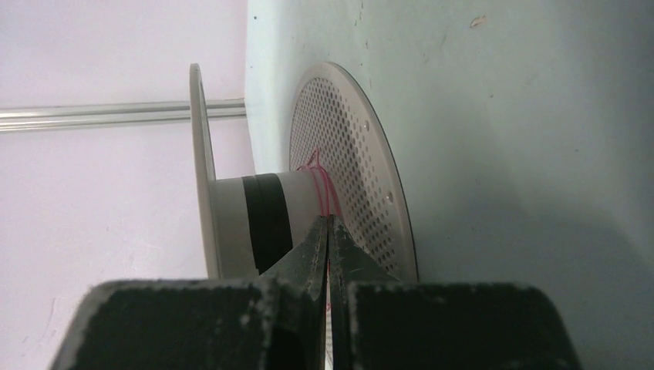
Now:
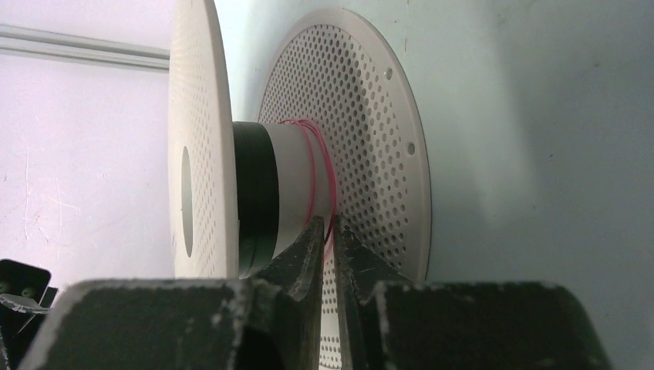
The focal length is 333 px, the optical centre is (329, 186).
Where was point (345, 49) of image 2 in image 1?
[337, 101]
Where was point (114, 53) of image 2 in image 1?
[180, 110]
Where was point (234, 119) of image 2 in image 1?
[275, 159]
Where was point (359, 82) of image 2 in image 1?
[348, 132]
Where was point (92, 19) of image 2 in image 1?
[160, 86]
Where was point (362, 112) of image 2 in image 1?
[353, 160]
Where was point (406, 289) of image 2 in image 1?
on the gripper
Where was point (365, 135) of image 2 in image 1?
[358, 181]
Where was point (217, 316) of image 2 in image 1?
on the gripper
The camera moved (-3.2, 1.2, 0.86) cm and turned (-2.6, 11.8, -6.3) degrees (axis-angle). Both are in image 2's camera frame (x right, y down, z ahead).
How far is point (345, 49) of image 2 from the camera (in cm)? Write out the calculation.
Match in image 1: (337, 101)
Lens distortion: small
With the camera's turn undone = (337, 101) rotated by (2.6, -11.8, 6.3) degrees = (278, 81)
Disparity in x = 278 - 345 = -67 px
Pixels from centre = 278 - 329 = -51 px
Depth = (focal length * move right - pixels from centre * move ahead) / disparity = (333 * (-3.2) - (-51) * 0.86) / (-67) = (-1065.6 - (-43.86)) / (-67) = -1021.74 / (-67) = 15.2 cm
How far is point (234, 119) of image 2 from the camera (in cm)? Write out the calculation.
Match in image 1: (275, 159)
Lens distortion: small
With the camera's turn undone = (275, 159) rotated by (2.6, -11.8, 6.3) degrees = (205, 132)
Disparity in x = 205 - 234 = -29 px
Pixels from centre = 205 - 329 = -124 px
Depth = (focal length * move right - pixels from centre * move ahead) / disparity = (333 * (-3.2) - (-124) * 0.86) / (-29) = (-1065.6 - (-106.64)) / (-29) = -958.96 / (-29) = 33.1 cm
